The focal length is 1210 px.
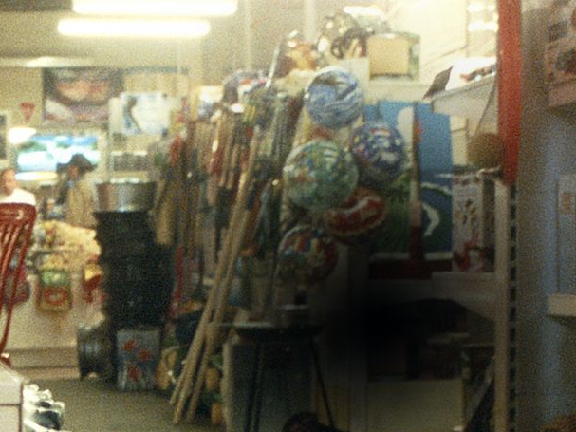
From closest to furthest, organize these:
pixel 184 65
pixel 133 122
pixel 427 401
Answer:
pixel 427 401
pixel 133 122
pixel 184 65

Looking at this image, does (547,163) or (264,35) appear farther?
(264,35)

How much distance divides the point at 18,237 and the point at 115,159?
8.29 metres

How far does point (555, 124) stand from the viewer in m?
3.71

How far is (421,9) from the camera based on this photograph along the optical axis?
32.7 feet

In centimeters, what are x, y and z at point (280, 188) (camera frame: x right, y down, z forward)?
(-5, -15, 702)

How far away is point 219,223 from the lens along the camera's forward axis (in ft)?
27.7

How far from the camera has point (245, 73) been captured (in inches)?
347

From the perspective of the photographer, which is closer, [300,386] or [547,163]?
[547,163]

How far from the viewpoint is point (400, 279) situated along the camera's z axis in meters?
6.74

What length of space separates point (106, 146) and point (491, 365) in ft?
31.0

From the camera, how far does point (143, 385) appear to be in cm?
915

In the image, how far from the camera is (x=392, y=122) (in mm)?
6833

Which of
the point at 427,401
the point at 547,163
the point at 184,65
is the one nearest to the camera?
the point at 547,163

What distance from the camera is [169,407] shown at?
26.5ft

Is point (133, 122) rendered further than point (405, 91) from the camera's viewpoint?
Yes

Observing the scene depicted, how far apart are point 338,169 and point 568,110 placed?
8.77ft

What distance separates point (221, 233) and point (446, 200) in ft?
6.31

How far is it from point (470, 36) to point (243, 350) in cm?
279

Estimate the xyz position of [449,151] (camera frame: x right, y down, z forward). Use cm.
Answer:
(86, -35, 699)

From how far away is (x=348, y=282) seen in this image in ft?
22.0

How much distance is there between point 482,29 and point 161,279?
3.22m

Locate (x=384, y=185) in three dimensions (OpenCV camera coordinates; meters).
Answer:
(0.49, -0.15, 6.63)
